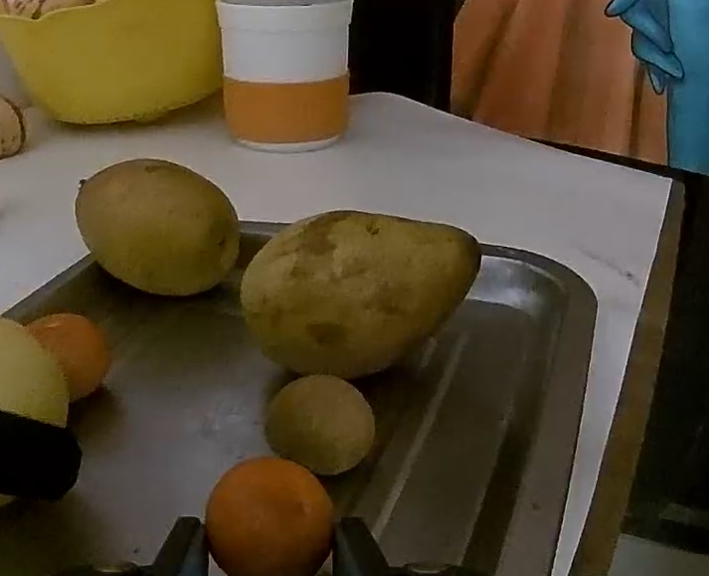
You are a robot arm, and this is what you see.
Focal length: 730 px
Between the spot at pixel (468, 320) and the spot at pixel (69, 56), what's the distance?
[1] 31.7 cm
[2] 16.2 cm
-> [1]
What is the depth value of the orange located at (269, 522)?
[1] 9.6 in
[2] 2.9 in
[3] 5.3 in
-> [3]
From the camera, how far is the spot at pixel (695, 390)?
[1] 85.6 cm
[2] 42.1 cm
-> [1]
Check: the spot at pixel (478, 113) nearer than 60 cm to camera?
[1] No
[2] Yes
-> [1]
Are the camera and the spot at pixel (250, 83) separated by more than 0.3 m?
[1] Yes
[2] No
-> [1]
